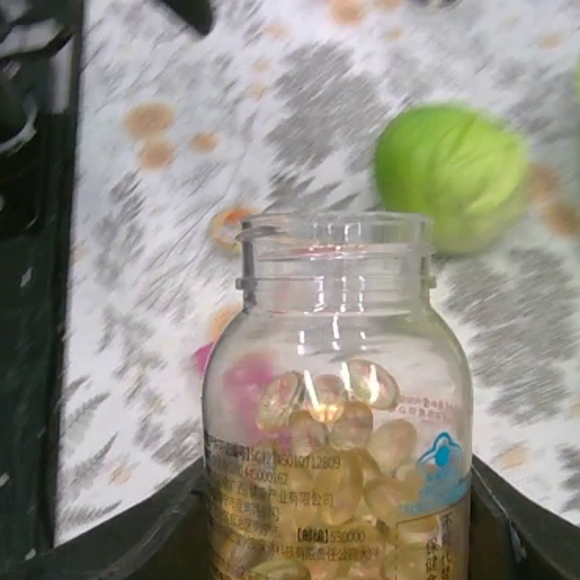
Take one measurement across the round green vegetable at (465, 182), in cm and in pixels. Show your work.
True span: about 9.3 cm
Opposite edges: (392, 123), (513, 222)
Apparent span = sqrt((513 - 392)^2 + (222 - 123)^2) = 156 px
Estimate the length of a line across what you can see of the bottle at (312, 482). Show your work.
True span: about 4.6 cm
Opposite edges: (207, 482), (467, 482)
Apparent span = 467 - 207 = 260 px
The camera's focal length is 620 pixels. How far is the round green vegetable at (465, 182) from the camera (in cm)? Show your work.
Depth = focal length * true span / apparent span = 620 * 9.3 / 156 = 37.0 cm
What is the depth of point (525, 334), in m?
0.394
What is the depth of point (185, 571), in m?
0.101
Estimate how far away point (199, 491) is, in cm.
11.5
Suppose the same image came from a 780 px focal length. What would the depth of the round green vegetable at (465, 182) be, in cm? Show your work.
Depth = focal length * true span / apparent span = 780 * 9.3 / 156 = 46.5 cm
